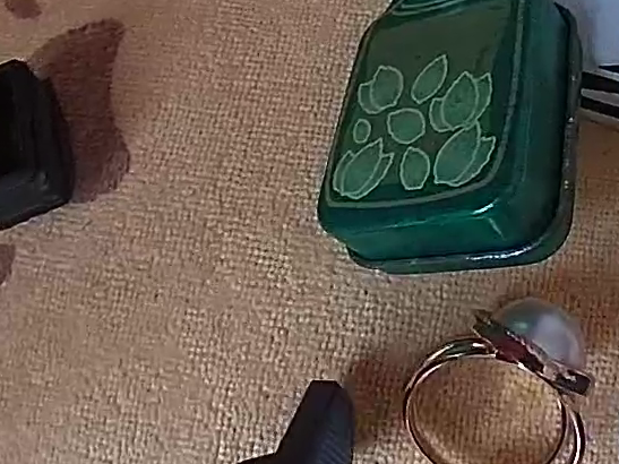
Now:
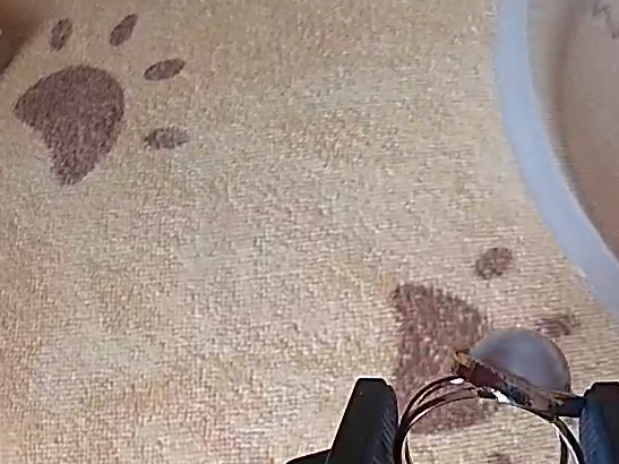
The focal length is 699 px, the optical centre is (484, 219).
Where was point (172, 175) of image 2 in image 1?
out of view
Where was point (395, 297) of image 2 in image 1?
out of view
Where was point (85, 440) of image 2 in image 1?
out of view
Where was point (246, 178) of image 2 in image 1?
out of view
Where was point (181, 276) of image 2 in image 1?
out of view
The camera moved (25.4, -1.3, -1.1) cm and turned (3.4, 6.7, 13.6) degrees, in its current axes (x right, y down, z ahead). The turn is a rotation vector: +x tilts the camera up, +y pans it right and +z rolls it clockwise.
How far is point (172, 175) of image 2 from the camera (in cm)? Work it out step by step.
Match in image 1: out of view, so can't triangulate
Depth ≈ 20.4 cm
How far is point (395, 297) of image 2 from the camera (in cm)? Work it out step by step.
Match in image 1: out of view, so can't triangulate
Depth ≈ 20.4 cm
